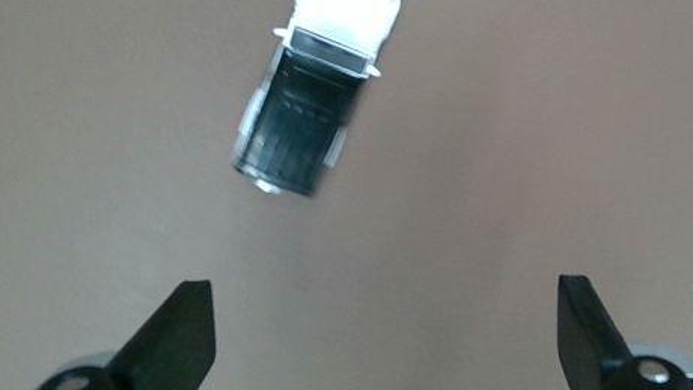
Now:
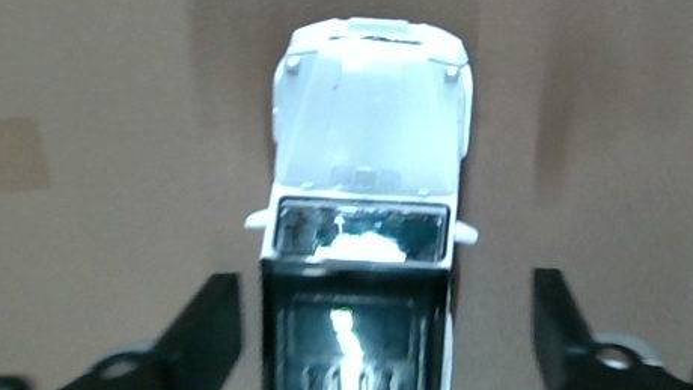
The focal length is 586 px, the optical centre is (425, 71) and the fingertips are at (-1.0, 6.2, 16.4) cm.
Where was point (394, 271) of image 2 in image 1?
[339, 73]
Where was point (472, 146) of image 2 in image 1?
[388, 36]
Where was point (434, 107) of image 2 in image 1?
[379, 11]
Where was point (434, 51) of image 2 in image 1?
out of view
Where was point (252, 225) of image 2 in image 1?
[276, 33]
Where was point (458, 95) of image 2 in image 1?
[392, 9]
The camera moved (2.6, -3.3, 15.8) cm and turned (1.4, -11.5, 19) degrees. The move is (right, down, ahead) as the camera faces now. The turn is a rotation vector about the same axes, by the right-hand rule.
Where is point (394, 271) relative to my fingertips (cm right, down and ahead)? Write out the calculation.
Same point in image 1: (339, 73)
Lens distortion: small
Corrected for the turn = (339, 73) rotated by (-1.4, 11.5, -19) degrees = (463, 95)
Disparity in y = 95 - 271 = -176 px
Pixels from centre = 95 - 71 = 24 px
Depth = (focal length * move down - pixels from centre * move ahead) / disparity = (586 * (-3.3) - 24 * 15.8) / (-176) = (-1933.8 - 379.2) / (-176) = -2313 / (-176) = 13.1 cm
Right of the camera = (x - centre x) * depth / focal length = (394 - 425) * 13.1 / 586 = -0.7 cm
Down from the camera = (y - centre y) * depth / focal length = (271 - 71) * 13.1 / 586 = 4.5 cm
From the fingertips = (right, down, depth) - fingertips = (-0.7, 4.5, 13.1) - (-1.0, 6.2, 16.4) = (0.3, -1.7, -3.3) cm
Between the fingers? no
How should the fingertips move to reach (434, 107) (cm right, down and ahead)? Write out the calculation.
Same point in image 1: (379, 11)
Lens distortion: small
Corrected for the turn = (379, 11) rotated by (-1.4, 11.5, -19) degrees = (480, 24)
Disparity in y = 24 - 107 = -83 px
Pixels from centre = 24 - 71 = -47 px
Depth = (focal length * move down - pixels from centre * move ahead) / disparity = (586 * (-3.3) - (-47) * 15.8) / (-83) = (-1933.8 - (-742.6)) / (-83) = -1191.2 / (-83) = 14.4 cm
Right of the camera = (x - centre x) * depth / focal length = (434 - 425) * 14.4 / 586 = 0.2 cm
Down from the camera = (y - centre y) * depth / focal length = (107 - 71) * 14.4 / 586 = 0.9 cm
From the fingertips = (right, down, depth) - fingertips = (0.2, 0.9, 14.4) - (-1.0, 6.2, 16.4) = (1.2, -5.3, -2.0) cm
Between the fingers? no
